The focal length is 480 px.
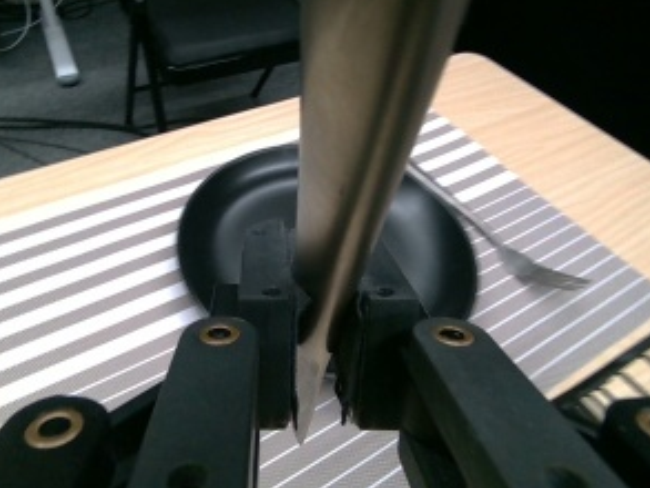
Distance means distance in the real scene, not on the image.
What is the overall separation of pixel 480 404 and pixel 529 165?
0.46 metres

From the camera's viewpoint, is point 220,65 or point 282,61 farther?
point 282,61

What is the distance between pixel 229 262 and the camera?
1.101 ft

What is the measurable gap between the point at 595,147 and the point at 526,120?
0.07 meters

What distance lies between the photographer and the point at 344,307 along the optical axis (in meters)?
0.09

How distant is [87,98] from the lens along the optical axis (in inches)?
55.89

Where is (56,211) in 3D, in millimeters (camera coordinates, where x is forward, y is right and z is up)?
(353, -209, 25)

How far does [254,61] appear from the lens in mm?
998

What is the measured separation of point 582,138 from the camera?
1.687 feet

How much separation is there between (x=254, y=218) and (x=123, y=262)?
102 mm

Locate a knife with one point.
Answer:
(358, 138)

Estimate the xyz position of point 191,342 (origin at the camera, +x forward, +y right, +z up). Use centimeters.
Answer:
(6.8, -1.9, -1.4)

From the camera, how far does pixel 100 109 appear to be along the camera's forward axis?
1.40 metres

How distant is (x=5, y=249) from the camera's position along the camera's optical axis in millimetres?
323

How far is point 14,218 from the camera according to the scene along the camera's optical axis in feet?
1.12

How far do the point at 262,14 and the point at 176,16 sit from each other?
0.613ft

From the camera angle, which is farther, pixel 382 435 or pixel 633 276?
pixel 633 276

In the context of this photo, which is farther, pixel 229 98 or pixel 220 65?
pixel 229 98
